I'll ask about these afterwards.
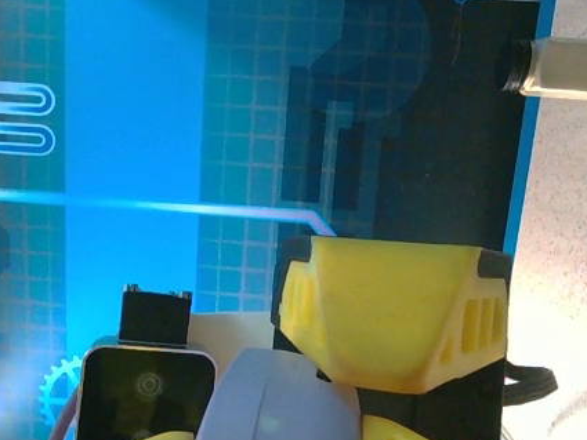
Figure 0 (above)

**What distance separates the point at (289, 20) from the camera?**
That's 28.0 inches.

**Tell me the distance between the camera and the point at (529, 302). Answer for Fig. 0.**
About 24.2 inches from the camera.

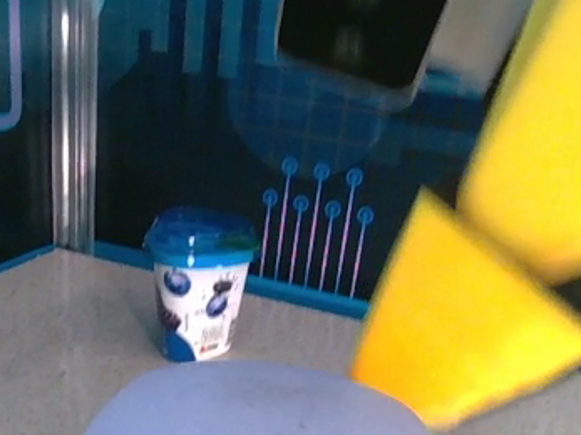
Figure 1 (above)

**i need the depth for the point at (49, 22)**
It's 29.3 inches away.

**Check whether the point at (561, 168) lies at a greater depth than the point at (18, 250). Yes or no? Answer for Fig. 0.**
No

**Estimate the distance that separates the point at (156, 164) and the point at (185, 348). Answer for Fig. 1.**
Straight line: 12.6 inches.

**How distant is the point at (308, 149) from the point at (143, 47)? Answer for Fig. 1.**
8.9 inches or so.

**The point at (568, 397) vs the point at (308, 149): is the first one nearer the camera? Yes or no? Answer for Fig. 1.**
Yes

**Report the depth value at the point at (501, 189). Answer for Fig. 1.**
It's 3.4 inches away.

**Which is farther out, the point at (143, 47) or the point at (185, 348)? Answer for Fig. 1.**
The point at (143, 47) is farther.

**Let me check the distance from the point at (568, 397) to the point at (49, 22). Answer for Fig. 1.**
~26.0 inches

